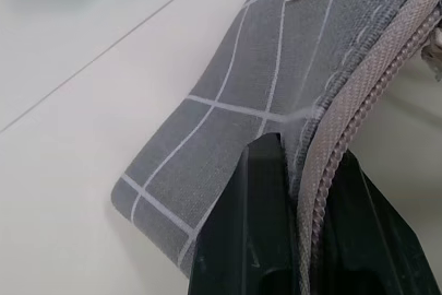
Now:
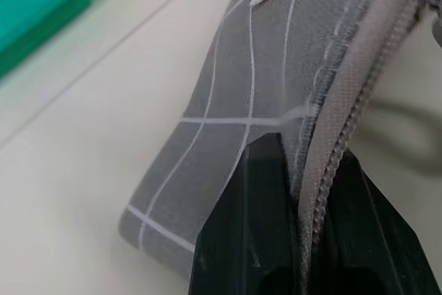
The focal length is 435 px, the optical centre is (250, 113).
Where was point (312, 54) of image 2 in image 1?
moved
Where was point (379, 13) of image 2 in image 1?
moved
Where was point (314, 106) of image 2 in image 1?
moved
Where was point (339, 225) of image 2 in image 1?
on the gripper
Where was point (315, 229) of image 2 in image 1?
on the gripper
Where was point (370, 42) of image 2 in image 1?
moved
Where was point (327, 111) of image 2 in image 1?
moved
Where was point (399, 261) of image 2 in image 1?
on the gripper
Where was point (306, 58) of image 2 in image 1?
moved
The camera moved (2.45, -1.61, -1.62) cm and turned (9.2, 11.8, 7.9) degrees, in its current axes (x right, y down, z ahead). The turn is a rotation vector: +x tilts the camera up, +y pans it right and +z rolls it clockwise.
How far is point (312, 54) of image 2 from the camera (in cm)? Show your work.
Same point in image 1: it moved, so can't triangulate
Estimated depth ≈ 7.8 cm
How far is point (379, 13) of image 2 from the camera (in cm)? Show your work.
Same point in image 1: it moved, so can't triangulate
Estimated depth ≈ 6.7 cm
